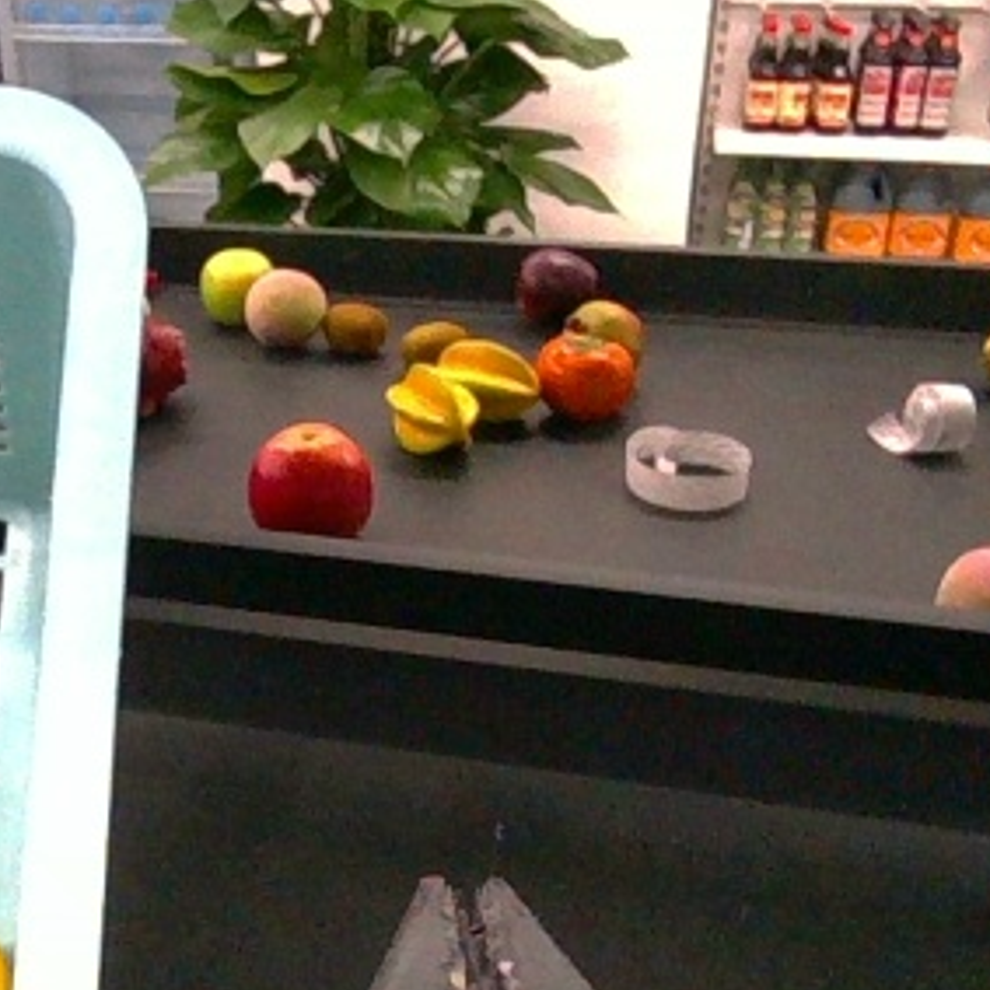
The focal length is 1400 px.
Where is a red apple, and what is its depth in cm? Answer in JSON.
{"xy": [309, 481], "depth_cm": 101.6}
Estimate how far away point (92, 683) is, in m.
0.291
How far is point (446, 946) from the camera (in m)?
0.089
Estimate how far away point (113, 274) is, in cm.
30.9
